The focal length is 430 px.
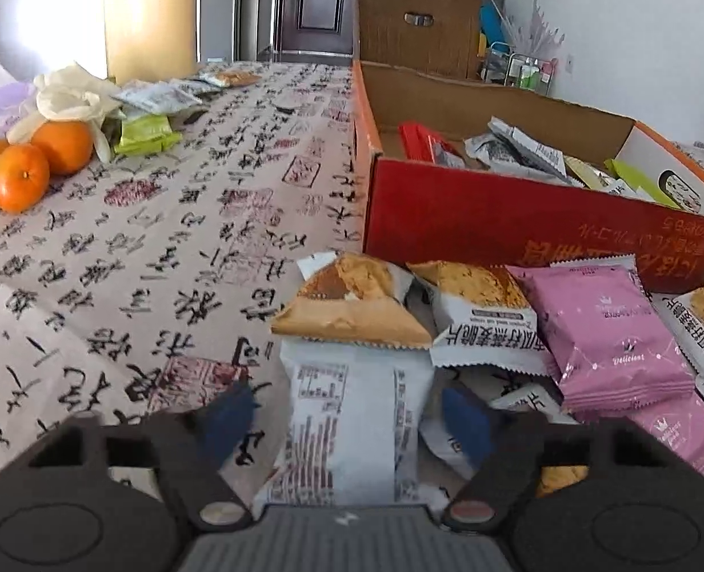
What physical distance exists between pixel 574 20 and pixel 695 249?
6.520 ft

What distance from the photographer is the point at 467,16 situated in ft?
3.44

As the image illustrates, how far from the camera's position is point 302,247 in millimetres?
247

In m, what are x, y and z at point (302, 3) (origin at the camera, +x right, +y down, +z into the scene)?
(-0.531, -3.029, 3.847)

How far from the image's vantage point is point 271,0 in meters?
3.62

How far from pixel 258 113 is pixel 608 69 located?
5.265 ft

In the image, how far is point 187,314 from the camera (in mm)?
197

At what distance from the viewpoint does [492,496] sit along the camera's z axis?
6.3cm

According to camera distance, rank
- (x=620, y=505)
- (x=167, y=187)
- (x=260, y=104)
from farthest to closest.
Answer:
(x=260, y=104) → (x=167, y=187) → (x=620, y=505)

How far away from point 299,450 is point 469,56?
1.27 metres

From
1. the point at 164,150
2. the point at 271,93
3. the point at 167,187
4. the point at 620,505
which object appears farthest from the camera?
the point at 271,93

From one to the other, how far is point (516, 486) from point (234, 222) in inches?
9.20

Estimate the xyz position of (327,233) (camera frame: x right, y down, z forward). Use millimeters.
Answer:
(-15, -32, 261)

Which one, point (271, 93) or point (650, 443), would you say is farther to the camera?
point (271, 93)

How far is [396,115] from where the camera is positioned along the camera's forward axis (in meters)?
0.39

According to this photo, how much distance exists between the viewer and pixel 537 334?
0.19m

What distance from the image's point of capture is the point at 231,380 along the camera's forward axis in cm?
17.2

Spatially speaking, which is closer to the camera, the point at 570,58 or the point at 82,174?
the point at 82,174

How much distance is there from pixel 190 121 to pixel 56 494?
41.5 centimetres

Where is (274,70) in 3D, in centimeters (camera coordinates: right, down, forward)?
(-11.8, -32.8, 58.7)

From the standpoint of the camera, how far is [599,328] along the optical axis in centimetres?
16.1

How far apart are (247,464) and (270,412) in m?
0.03

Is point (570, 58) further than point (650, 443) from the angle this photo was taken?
Yes
